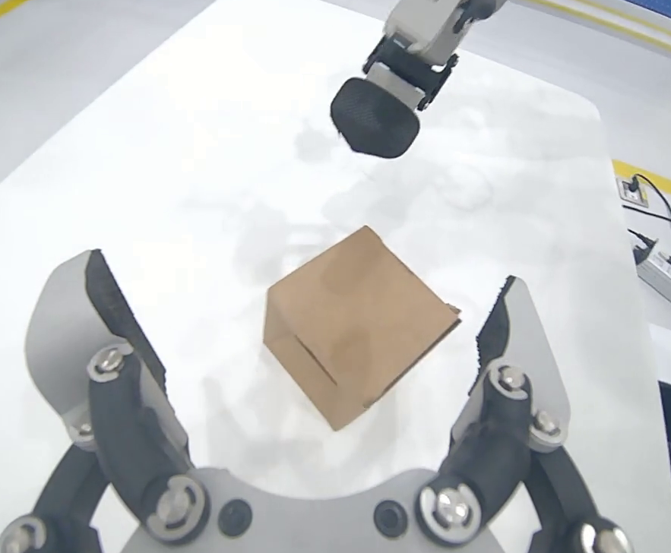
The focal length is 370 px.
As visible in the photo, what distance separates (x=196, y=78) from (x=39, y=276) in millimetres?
278

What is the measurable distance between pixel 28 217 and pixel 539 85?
26.52 inches

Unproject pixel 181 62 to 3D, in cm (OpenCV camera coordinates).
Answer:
(-18.4, -25.5, 40.9)

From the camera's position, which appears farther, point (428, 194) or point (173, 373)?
point (428, 194)

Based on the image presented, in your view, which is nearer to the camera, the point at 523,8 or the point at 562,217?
the point at 562,217

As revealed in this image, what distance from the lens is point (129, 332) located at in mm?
95

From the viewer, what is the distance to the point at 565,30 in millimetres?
2118

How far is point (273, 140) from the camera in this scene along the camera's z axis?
37.1 centimetres

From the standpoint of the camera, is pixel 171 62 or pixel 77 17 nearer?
pixel 171 62

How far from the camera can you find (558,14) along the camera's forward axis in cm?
223.9

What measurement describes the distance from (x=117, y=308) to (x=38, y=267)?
23.0 centimetres

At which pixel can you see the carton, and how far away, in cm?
[356,327], 19.2 cm

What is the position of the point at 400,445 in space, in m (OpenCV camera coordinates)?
(0.043, 0.113, 0.249)

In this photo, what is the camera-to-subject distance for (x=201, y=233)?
11.77 inches

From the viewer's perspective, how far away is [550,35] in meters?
2.05

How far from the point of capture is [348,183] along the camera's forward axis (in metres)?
0.36

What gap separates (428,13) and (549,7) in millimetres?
2984

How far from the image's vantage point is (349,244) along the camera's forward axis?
21.9 centimetres
